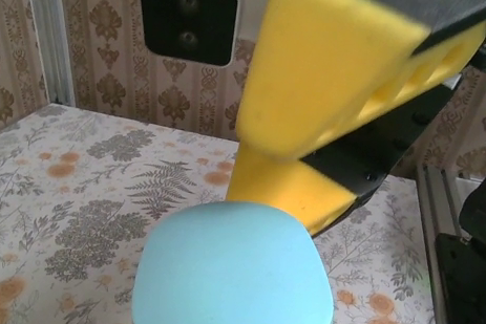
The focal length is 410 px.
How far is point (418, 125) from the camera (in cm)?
15.5
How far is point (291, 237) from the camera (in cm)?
8.8
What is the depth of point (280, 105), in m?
0.088
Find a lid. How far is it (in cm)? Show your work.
Location: (234, 306)
Endpoints: (132, 306), (332, 306)
Span in pixels = 332 - 132 = 200 px
Physical span ≈ 3.7 cm
Depth = focal length * physical span / span in pixels = 410 * 3.7 / 200 = 7.6 cm
